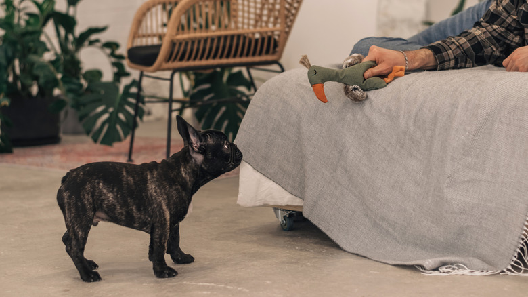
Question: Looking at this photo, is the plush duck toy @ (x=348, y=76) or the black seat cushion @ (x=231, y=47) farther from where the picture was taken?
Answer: The black seat cushion.

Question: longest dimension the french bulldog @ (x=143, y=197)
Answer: 43 cm.

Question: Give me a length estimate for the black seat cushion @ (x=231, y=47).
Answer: 51 cm.

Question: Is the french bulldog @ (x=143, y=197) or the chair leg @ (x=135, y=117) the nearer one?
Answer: The french bulldog.

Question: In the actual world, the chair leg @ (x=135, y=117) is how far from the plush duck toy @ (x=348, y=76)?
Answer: 139 cm.

